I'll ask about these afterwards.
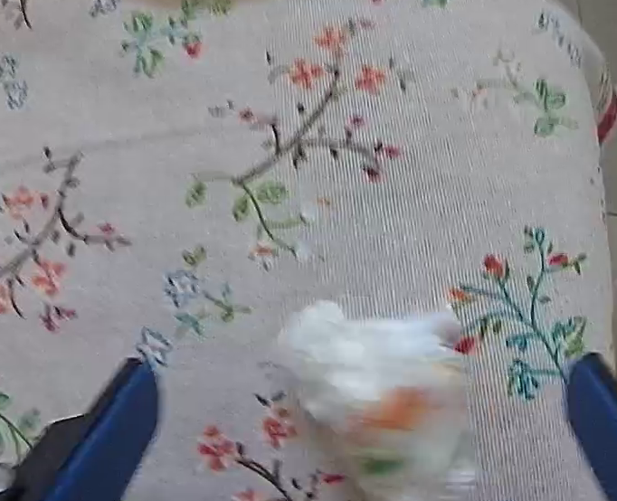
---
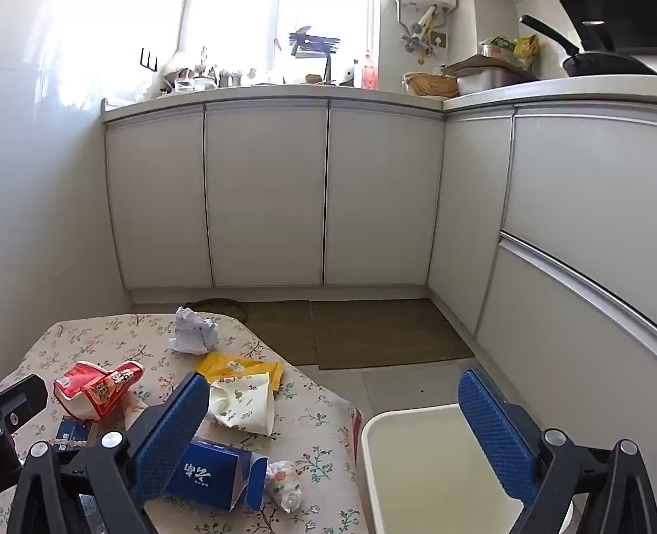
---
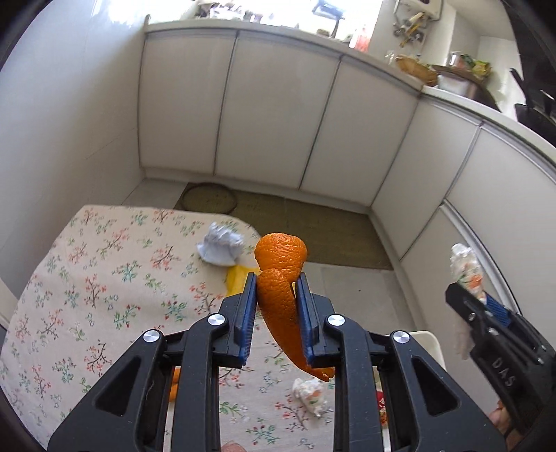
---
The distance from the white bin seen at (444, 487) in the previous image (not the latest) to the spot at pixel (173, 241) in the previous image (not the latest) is 41.6 inches.
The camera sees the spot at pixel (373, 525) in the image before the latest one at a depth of 8.2 inches.
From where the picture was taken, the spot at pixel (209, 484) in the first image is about 5.2 inches away.
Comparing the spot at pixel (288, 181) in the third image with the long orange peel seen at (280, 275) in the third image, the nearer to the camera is the long orange peel seen at (280, 275) in the third image.
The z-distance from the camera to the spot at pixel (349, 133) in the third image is 32.0 inches.
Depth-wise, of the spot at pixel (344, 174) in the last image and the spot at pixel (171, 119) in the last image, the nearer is the spot at pixel (171, 119) in the last image.
